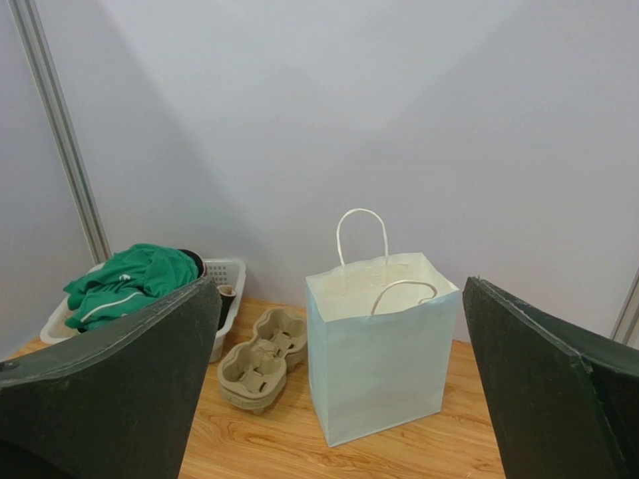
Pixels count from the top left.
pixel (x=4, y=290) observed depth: 0.947 m
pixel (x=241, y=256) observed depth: 1.006 m
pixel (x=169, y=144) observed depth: 0.925 m
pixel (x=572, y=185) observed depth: 0.676 m
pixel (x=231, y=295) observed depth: 0.856 m
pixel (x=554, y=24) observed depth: 0.582 m
